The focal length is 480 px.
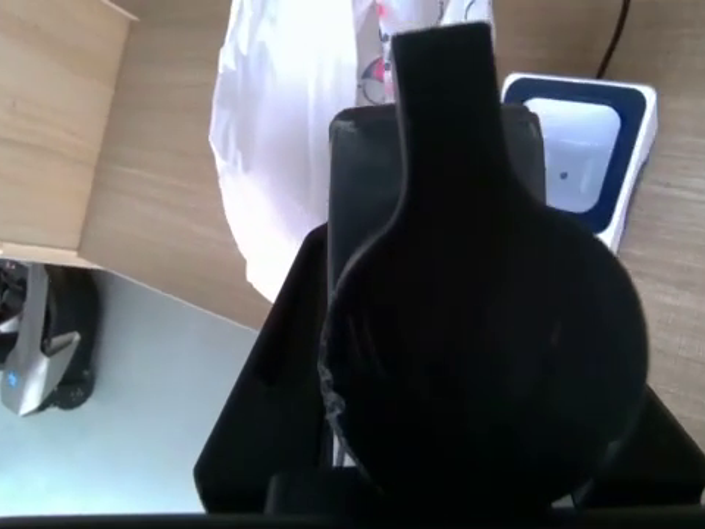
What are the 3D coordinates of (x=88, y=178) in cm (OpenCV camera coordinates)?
(-35.1, -11.5, 64.9)

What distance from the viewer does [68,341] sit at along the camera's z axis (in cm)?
166.0

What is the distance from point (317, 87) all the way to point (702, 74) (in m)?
0.300

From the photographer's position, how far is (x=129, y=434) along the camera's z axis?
5.338 feet

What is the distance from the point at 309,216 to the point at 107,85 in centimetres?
39.1

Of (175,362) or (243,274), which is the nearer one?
(243,274)

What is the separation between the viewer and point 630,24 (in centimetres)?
33.9

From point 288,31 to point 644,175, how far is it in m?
0.314

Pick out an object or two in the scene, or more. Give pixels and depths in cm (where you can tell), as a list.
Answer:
- bag [282,147]: 45.4 cm
- scanner [582,135]: 29.9 cm
- dark box [366,174]

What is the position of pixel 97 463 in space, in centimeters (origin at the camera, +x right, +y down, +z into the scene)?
(-88.3, 69.2, 168.7)

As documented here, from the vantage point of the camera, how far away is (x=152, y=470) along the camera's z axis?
5.096 feet

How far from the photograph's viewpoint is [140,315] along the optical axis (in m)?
1.685

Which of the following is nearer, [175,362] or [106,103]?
[106,103]

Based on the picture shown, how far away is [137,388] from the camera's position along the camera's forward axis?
5.388 ft

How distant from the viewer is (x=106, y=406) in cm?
170.6

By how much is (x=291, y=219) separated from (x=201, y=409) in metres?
1.235

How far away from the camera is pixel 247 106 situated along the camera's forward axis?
45.3 centimetres

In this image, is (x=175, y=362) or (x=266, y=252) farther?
(x=175, y=362)
